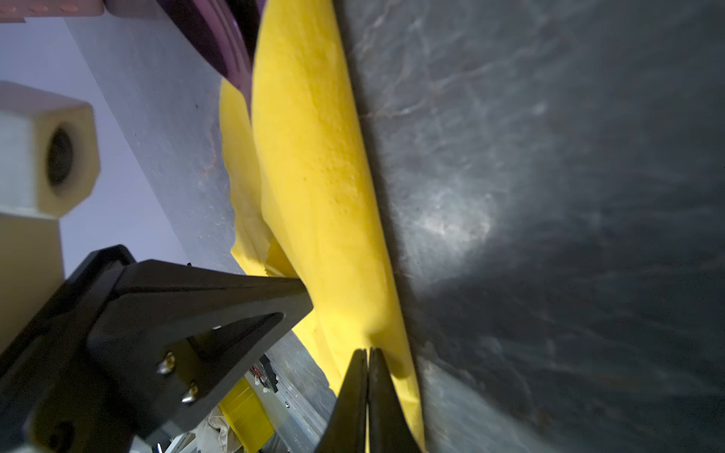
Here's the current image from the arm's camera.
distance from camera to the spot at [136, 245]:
55cm.
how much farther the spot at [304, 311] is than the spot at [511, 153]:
9cm.
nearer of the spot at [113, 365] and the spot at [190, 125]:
The spot at [113, 365].
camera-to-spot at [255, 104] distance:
8cm.
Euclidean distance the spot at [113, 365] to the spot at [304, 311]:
7cm.
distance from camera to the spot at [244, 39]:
7cm.
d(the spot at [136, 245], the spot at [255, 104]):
67cm.
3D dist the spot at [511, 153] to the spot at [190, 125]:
20cm.
